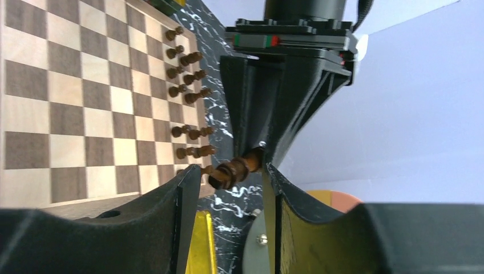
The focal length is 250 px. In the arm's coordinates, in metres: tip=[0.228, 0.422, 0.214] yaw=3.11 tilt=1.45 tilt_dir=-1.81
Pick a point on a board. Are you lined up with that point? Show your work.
Board: at (68, 97)
Where the gripper would land if it went straight down: (229, 168)
Error right in the image ≈ -0.036 m
Error up in the image ≈ 0.094 m
Image right, in the arm's axes = (cos(yaw), sin(yaw)) = (cos(3.11), sin(3.11)) = (-1.000, 0.032)
Image up, in the arm's axes = (-sin(yaw), cos(yaw)) = (-0.032, -1.000)
Move = error right × image right + error up × image up = -0.036 × (-1.000, 0.032) + 0.094 × (-0.032, -1.000) = (0.033, -0.095) m
Target = tip + move = (0.228, 0.422) + (0.033, -0.095) = (0.261, 0.327) m
Distance to move = √(0.033² + (-0.095)²) = 0.101 m
Lined up (within 0.02 m)? 0.101 ≥ 0.02, so no
